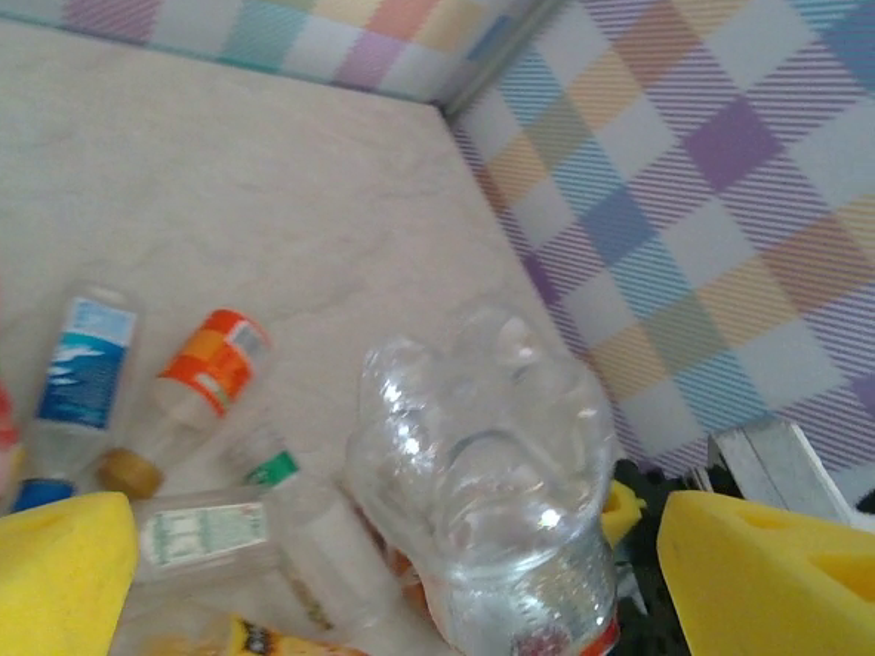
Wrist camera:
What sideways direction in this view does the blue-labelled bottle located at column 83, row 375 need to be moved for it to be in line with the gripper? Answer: right
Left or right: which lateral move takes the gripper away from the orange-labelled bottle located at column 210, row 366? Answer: right
